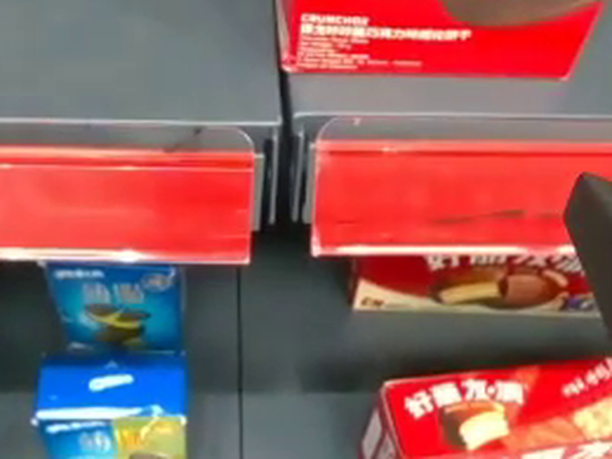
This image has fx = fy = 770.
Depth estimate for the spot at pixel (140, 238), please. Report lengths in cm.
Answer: Maybe 25 centimetres.
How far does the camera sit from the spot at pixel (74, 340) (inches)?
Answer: About 24 inches.
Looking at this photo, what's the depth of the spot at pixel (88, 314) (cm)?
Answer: Approximately 58 centimetres.
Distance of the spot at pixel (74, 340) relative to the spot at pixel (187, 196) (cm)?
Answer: The distance is about 41 centimetres.
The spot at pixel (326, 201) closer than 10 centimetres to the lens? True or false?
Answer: false
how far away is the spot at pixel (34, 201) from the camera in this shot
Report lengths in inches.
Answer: Around 10 inches.
